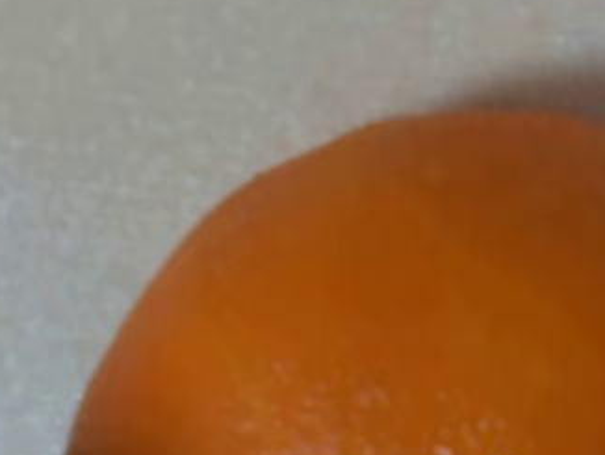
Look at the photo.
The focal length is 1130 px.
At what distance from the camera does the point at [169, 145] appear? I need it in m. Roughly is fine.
Approx. 0.13 metres

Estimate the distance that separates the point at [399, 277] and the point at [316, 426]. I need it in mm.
Approx. 12 millimetres

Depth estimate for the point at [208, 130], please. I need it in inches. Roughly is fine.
Approx. 5 inches

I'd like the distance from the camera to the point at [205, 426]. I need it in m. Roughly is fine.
Approx. 0.08 metres

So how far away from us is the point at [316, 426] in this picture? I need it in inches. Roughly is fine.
Approx. 3 inches

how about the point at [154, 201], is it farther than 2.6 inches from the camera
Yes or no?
Yes

